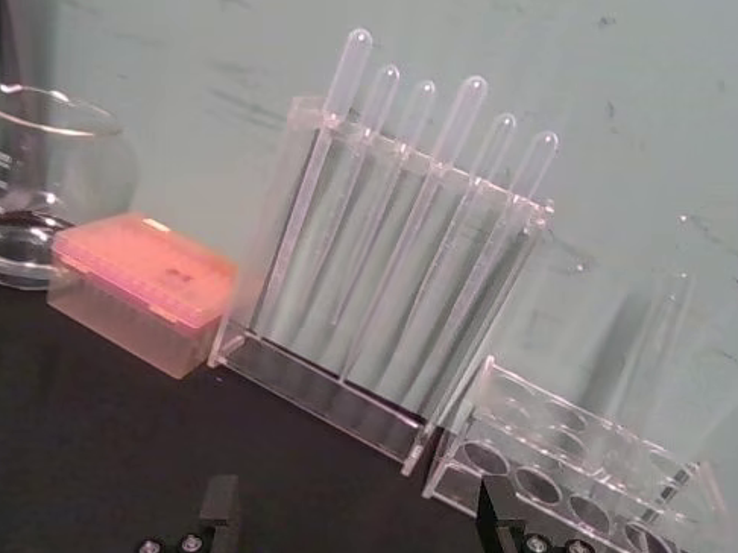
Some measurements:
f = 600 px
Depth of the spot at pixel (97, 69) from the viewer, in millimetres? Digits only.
437
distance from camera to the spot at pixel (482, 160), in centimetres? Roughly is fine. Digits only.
38
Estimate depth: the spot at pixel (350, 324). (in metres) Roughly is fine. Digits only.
0.44
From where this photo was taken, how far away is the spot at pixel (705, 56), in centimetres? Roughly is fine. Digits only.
33
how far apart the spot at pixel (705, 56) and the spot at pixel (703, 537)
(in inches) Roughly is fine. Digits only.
11
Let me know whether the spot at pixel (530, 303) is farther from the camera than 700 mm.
no
